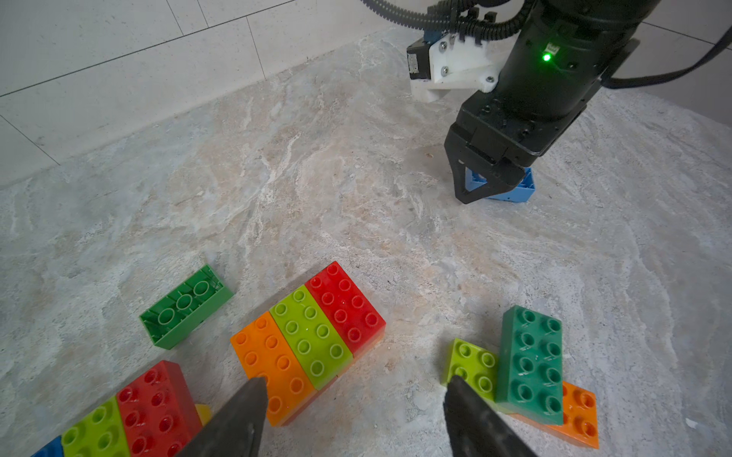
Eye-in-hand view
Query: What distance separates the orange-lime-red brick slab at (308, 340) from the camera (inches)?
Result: 6.9 inches.
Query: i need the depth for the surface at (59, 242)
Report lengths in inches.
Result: 10.9 inches.
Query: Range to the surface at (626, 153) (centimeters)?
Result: 30.9 centimeters.
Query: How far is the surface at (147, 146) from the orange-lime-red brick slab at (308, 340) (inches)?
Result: 14.2 inches.
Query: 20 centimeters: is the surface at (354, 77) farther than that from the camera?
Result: Yes.
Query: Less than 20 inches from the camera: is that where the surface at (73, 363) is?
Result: Yes.
